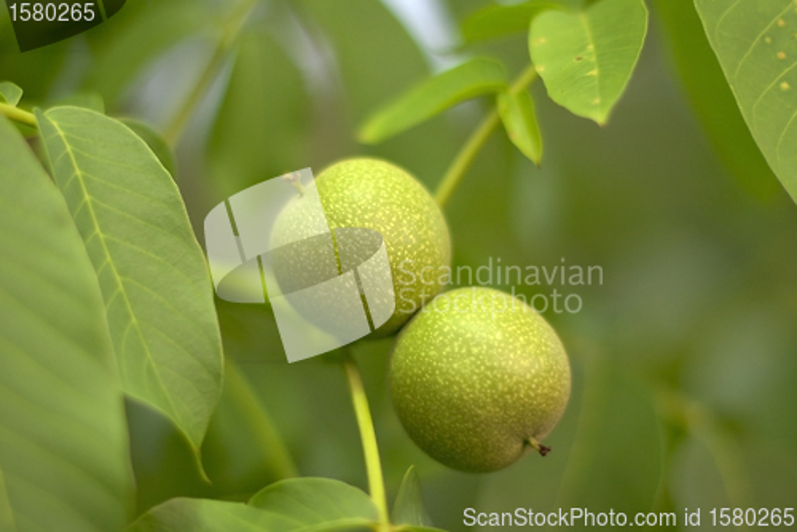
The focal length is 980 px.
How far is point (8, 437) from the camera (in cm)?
16.7
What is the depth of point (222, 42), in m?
0.338
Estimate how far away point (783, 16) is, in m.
0.217
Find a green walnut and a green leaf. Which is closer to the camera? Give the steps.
Green walnut: pixel (478, 379), depth ≈ 23.9 cm
Green leaf: pixel (142, 263), depth ≈ 19.7 cm
Compare the depths: 19.7 < 23.9
Answer: green leaf
